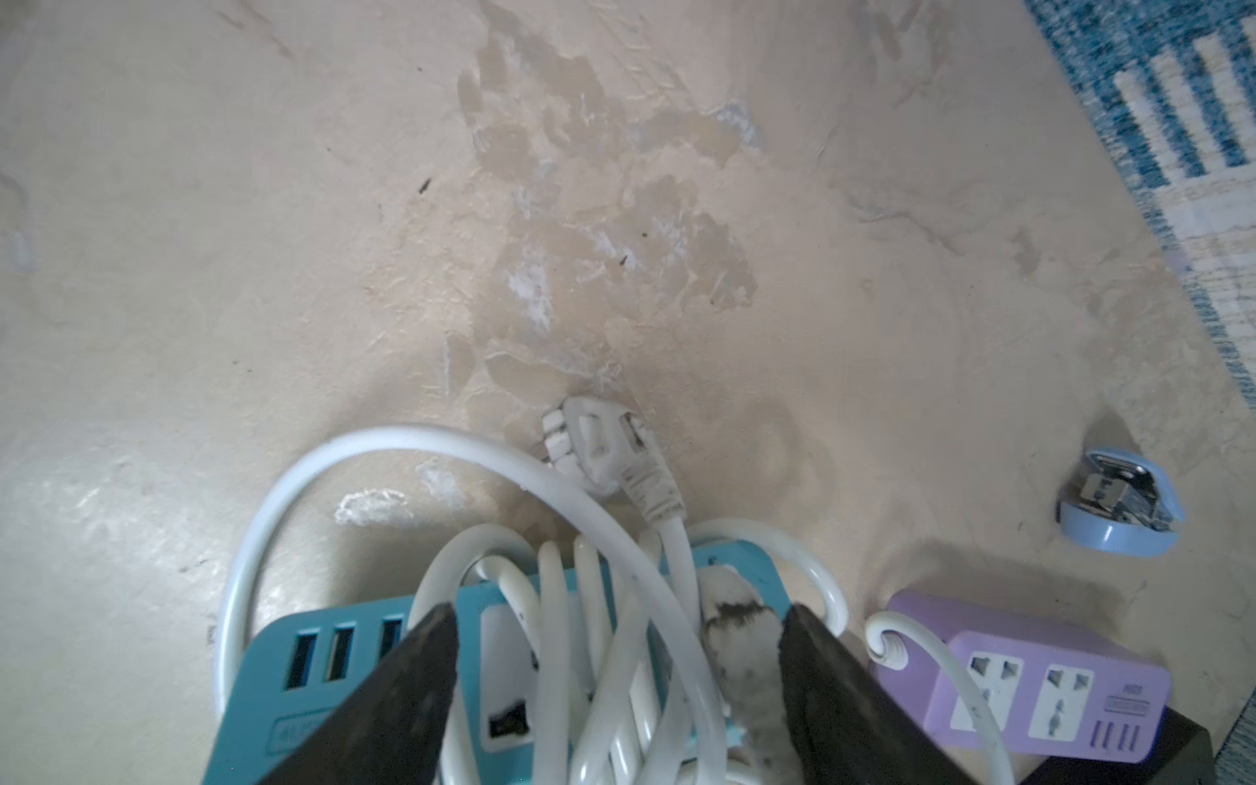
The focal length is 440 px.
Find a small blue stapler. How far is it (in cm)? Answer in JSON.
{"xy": [1122, 503], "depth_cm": 22.3}
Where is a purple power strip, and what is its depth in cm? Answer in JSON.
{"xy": [1040, 693], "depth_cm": 20.8}
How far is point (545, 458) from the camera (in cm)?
16.7
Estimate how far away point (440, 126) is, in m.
0.147
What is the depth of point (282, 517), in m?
0.147
